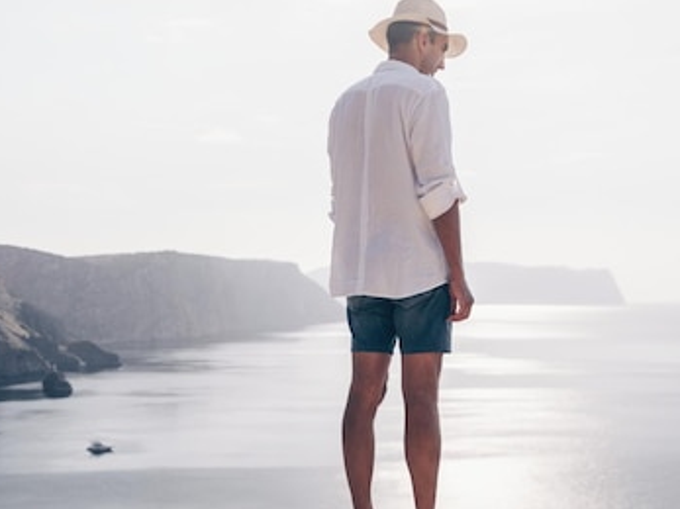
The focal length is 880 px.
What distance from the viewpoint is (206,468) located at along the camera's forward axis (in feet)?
220

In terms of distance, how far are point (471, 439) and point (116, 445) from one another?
3062 centimetres

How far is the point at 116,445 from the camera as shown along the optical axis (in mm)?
75755

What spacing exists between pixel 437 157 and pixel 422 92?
1.11 ft

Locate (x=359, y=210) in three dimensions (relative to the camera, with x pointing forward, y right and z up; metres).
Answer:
(4.66, 0.11, 0.23)

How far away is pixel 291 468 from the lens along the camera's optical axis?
6618cm

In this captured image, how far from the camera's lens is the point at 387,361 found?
15.9 feet

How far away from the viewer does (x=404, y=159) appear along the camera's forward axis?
14.8 feet

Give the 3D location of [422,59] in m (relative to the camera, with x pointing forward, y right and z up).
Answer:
(4.81, 0.45, 1.06)

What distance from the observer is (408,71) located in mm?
4628

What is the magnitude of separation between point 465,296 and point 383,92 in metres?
1.13

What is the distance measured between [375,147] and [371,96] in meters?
0.27

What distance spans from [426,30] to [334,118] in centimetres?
69

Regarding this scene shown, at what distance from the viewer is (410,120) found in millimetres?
4482

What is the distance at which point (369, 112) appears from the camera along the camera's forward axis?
4.58 meters

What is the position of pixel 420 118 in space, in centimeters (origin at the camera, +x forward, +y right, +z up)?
(444, 41, 68)

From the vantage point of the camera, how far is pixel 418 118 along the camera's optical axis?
4.45 meters
